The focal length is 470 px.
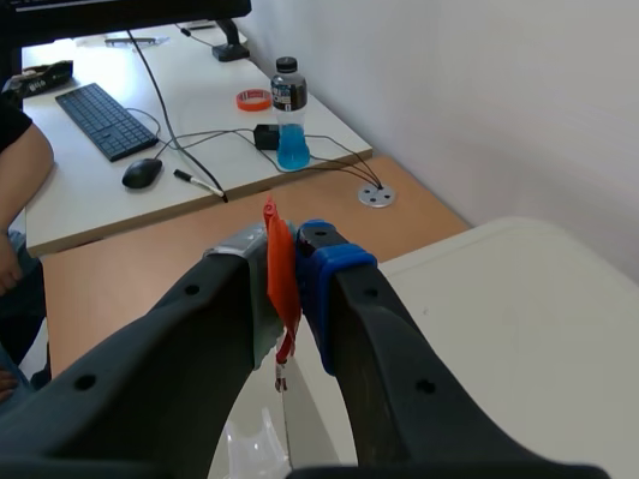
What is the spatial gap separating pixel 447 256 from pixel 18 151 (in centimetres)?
86.8

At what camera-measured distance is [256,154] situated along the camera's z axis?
1.021 meters

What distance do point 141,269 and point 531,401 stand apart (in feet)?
2.105

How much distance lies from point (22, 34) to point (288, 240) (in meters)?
1.237

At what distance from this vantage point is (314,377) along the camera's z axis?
0.385m

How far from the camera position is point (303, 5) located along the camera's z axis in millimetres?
1157

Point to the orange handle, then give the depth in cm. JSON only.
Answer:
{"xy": [280, 279], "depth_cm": 11.3}

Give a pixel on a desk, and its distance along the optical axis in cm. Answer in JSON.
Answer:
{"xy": [94, 199], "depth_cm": 91.8}

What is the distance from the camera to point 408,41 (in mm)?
838

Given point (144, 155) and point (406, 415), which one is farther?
point (144, 155)

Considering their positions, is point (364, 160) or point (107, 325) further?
point (364, 160)

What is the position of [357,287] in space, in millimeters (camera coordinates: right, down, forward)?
(8, 10, 94)

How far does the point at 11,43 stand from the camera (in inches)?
41.67

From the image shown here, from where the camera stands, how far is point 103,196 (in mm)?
923

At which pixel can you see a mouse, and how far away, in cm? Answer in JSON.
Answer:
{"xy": [142, 172], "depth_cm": 94.3}

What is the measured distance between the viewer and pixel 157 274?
0.791 metres

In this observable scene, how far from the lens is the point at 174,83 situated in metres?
1.296

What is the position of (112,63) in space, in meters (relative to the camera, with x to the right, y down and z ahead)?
(-0.619, -0.529, 1.410)

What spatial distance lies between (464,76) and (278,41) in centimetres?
78.4

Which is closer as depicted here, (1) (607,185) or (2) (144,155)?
(1) (607,185)

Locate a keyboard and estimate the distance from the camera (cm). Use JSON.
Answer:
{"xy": [107, 118], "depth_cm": 113.0}
